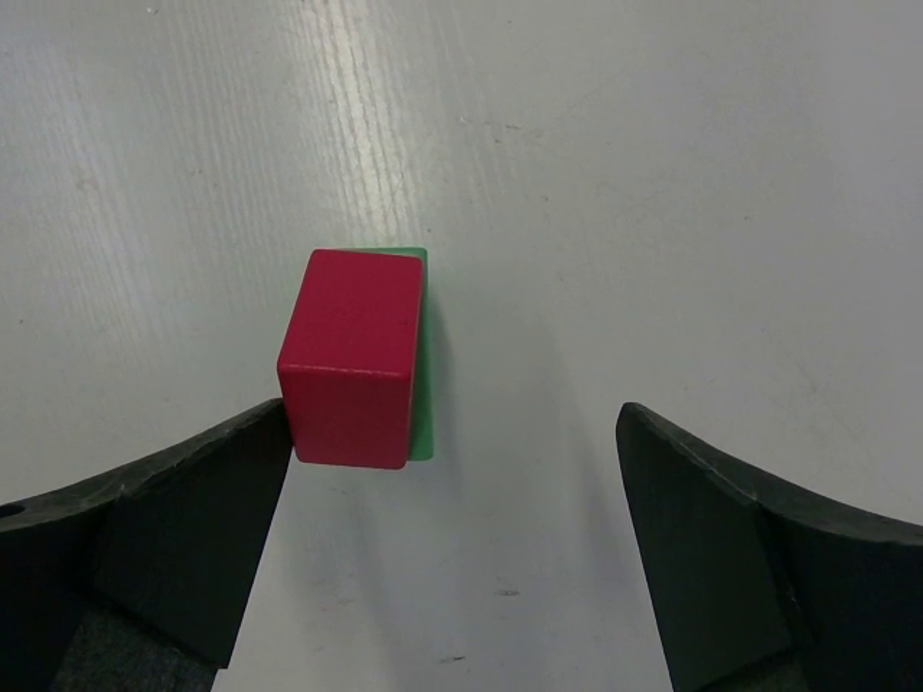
At what distance from the camera does the red block at column 348, row 356 appear? A rough figure will do.
The camera is 0.13 m from the red block at column 348, row 356.
Left or right: which way must the jaws travel to line up with the red block at column 348, row 356?
Confirmed: left.
